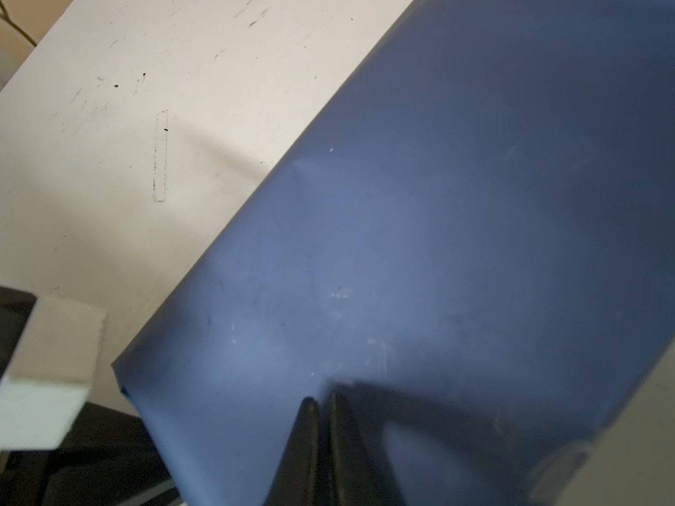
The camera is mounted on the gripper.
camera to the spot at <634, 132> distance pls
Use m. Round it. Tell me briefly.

It's about 0.09 metres away.

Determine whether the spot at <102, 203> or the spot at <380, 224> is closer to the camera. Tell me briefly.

Should be the spot at <380, 224>.

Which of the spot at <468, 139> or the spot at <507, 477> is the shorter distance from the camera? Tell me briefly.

The spot at <507, 477>, by the look of it.

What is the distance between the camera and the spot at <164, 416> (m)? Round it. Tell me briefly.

Close to 0.11 metres.

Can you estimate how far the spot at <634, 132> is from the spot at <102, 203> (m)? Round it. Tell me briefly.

Somewhere around 0.33 metres.

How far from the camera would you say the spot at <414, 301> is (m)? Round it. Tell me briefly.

Its depth is about 0.10 metres.

